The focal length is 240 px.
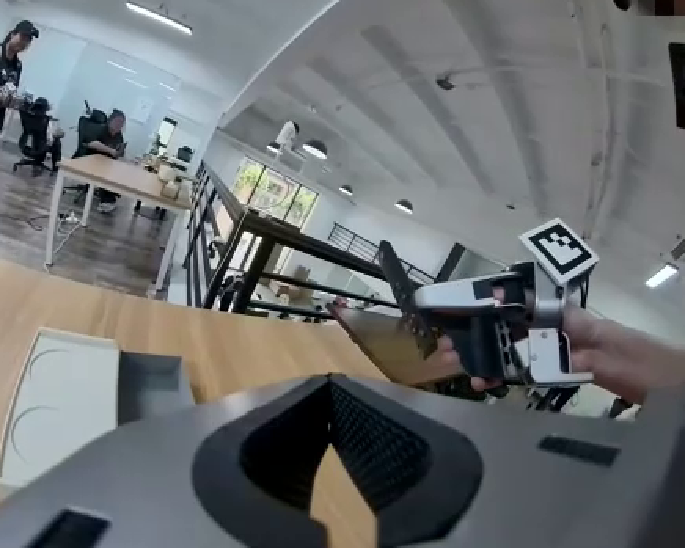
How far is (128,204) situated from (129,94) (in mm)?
2229

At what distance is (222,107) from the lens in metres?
3.904

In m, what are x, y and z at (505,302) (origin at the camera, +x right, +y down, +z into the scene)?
(0.151, 0.028, 0.200)

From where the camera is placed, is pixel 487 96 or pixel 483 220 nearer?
pixel 487 96

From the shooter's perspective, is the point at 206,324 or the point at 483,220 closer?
the point at 206,324

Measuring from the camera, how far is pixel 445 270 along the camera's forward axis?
6.142 m

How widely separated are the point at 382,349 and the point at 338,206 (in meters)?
6.212

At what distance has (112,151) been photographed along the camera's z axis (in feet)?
5.964

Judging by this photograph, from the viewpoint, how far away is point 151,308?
49.4cm

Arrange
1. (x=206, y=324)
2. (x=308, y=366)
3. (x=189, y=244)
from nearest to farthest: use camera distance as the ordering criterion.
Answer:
(x=206, y=324), (x=308, y=366), (x=189, y=244)

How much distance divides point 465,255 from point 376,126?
161.23 inches

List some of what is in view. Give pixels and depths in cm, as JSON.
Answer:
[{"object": "box", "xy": [153, 383], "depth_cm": 33.2}, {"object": "remote", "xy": [398, 283], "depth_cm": 26.4}]

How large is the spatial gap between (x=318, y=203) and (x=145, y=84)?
521.2cm

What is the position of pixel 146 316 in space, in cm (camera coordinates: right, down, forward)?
(-46.5, 11.1, 46.4)

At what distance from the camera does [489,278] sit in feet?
0.686

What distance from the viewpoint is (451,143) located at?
3771mm

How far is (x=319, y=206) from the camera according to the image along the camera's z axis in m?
6.863

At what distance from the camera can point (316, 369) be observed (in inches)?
26.17
